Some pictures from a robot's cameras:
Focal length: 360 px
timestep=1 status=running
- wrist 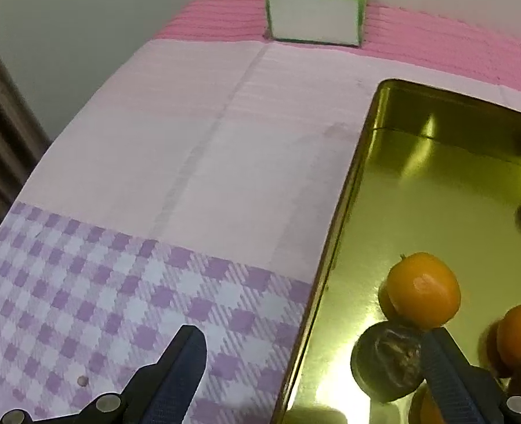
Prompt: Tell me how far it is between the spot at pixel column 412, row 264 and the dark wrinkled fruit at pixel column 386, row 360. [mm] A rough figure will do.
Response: 49 mm

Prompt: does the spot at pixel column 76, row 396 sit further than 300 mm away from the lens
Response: nope

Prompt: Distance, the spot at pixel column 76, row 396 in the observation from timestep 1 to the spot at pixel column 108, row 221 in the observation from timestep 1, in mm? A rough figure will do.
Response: 122 mm

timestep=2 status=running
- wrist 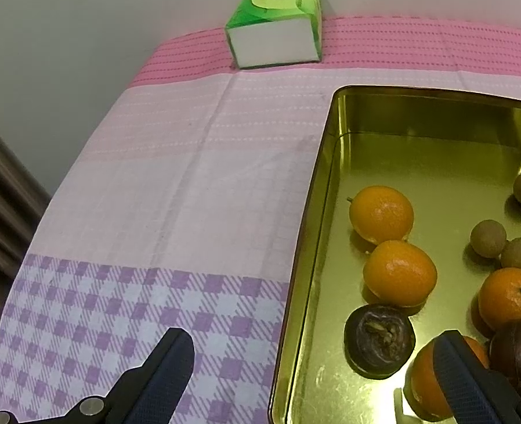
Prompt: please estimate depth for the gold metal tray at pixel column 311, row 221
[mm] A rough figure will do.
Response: 194 mm

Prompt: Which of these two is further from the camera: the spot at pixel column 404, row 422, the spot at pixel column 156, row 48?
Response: the spot at pixel column 156, row 48

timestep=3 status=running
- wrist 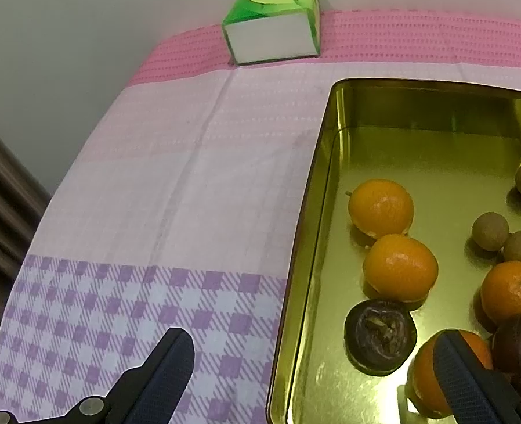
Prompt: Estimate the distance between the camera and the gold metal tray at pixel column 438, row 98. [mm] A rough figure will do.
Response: 231 mm

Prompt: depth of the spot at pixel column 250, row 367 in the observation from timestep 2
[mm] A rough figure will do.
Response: 191 mm

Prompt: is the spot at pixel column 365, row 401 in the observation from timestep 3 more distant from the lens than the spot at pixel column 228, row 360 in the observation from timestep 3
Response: nope

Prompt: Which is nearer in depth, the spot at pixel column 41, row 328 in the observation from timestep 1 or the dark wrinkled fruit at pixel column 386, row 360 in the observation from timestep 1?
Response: the dark wrinkled fruit at pixel column 386, row 360 in the observation from timestep 1

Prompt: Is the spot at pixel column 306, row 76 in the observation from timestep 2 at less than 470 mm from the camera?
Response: yep

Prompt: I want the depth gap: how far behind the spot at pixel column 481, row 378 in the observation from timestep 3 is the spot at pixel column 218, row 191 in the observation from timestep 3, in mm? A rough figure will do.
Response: 201 mm

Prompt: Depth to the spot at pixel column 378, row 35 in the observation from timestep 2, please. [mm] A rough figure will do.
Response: 385 mm

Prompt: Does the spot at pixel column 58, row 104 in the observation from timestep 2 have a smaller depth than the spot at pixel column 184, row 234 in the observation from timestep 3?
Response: nope

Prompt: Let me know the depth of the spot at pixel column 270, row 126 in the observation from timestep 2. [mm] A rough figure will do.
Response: 313 mm

